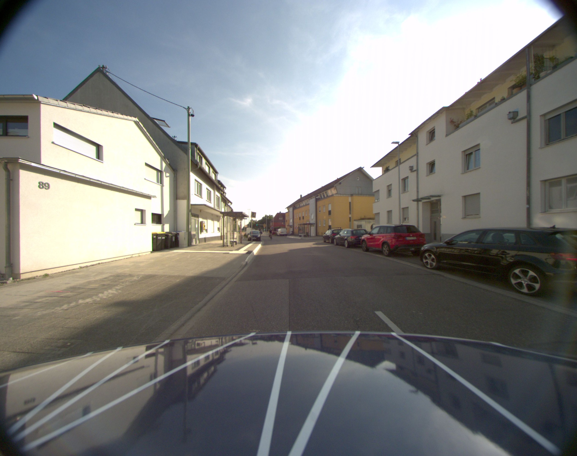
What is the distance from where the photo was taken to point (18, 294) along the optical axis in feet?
15.7

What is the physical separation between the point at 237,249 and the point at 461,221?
47.9 feet

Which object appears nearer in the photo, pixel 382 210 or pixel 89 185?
pixel 89 185

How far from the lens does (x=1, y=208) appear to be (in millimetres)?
5267

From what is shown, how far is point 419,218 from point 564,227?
8.85 meters

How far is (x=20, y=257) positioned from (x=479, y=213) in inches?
743

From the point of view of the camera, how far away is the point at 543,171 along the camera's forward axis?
27.4ft

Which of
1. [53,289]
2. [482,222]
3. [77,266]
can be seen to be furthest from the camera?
[482,222]

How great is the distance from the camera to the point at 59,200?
632 cm

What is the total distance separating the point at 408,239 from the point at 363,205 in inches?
1152

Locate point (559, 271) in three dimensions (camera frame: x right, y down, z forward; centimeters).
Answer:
(506, 77, 381)

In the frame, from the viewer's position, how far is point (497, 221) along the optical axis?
10.3m

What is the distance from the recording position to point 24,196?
5.44 metres

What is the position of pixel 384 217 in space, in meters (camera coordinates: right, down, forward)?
(10.70, -1.45, 22.96)

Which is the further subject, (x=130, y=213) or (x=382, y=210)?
(x=382, y=210)

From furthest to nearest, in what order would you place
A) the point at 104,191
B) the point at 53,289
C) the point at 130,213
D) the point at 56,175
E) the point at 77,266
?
1. the point at 130,213
2. the point at 104,191
3. the point at 77,266
4. the point at 56,175
5. the point at 53,289

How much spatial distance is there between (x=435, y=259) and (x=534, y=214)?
6279 mm

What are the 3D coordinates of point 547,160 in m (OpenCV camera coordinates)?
(10.46, -2.83, 8.22)

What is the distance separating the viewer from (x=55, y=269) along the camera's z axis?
244 inches

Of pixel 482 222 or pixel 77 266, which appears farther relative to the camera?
pixel 482 222

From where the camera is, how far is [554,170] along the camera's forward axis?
8.02m

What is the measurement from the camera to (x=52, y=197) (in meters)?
6.13

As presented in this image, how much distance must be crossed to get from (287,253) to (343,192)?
2723 centimetres
